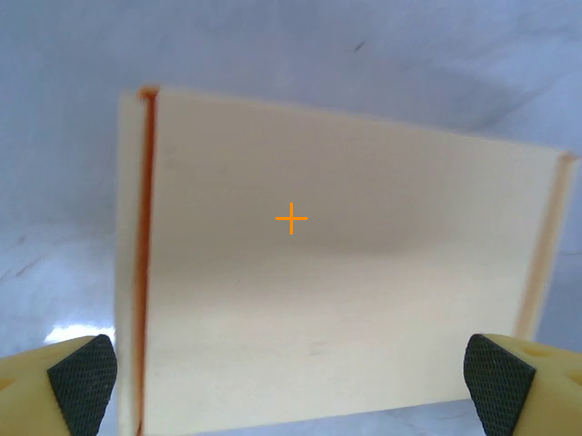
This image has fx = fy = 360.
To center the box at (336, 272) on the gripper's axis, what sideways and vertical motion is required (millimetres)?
right by 15 and up by 7

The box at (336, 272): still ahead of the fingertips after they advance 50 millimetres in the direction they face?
No

